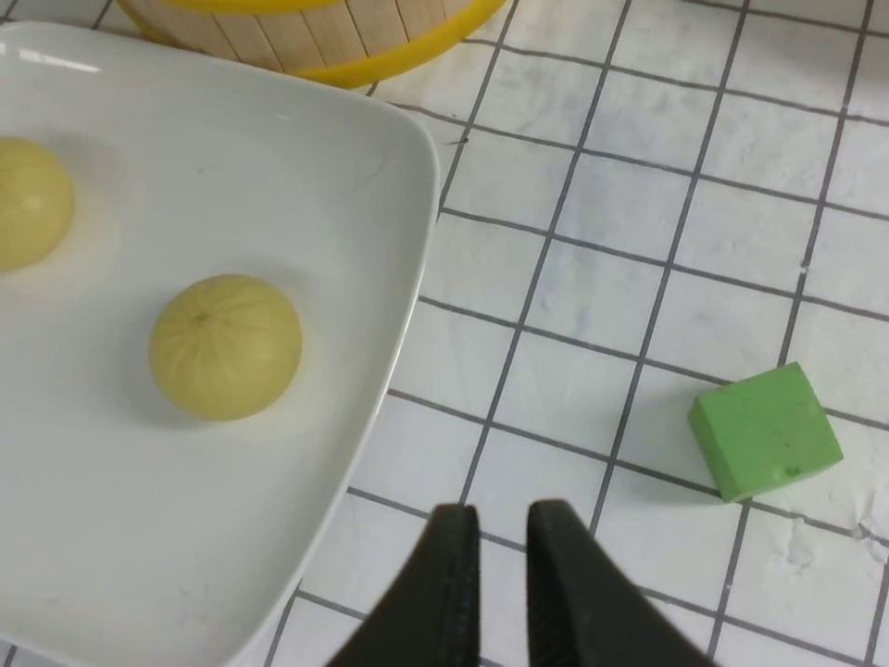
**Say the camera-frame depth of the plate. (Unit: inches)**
12.8 inches

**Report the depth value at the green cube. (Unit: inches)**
10.6 inches

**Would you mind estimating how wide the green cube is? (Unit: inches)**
1.6 inches

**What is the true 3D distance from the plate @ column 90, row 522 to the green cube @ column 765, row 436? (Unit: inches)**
9.9 inches

